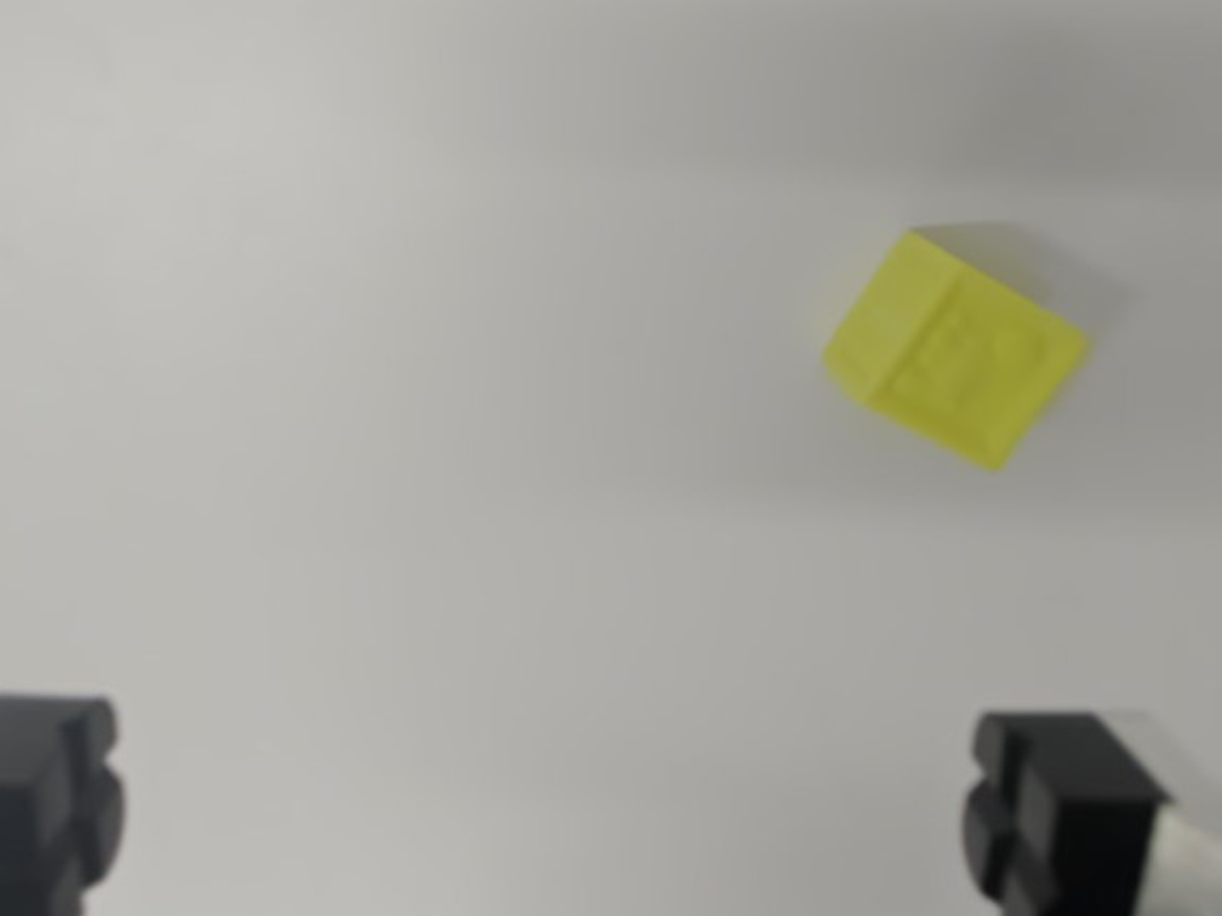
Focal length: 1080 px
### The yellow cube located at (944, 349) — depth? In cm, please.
35 centimeters

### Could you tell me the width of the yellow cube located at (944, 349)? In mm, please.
71 millimeters

